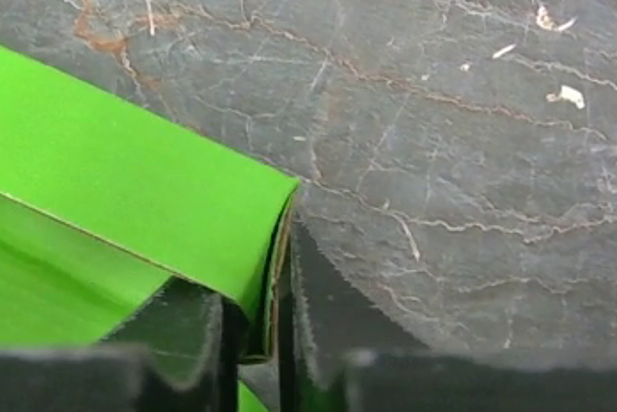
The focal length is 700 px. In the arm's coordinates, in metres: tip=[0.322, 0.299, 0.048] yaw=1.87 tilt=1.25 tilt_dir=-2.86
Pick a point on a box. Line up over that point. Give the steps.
Box: pixel (4, 148)
Where the gripper would land: (257, 222)
Error right in the picture ≈ -0.039 m
Error up in the picture ≈ -0.002 m
Picture right, in the arm's axes = (cos(yaw), sin(yaw)) = (cos(1.87), sin(1.87)) = (-0.295, 0.956)
Picture up, in the arm's axes = (-sin(yaw), cos(yaw)) = (-0.956, -0.295)
Move = error right * picture right + error up * picture up = -0.039 * (-0.295, 0.956) + (-0.002) * (-0.956, -0.295) = (0.013, -0.037) m
New position = tip + move = (0.322, 0.299) + (0.013, -0.037) = (0.335, 0.262) m
Distance to move = sqrt(0.013^2 + (-0.037)^2) = 0.039 m
Lined up to begin with (within 0.02 m)? 0.039 >= 0.02, so no
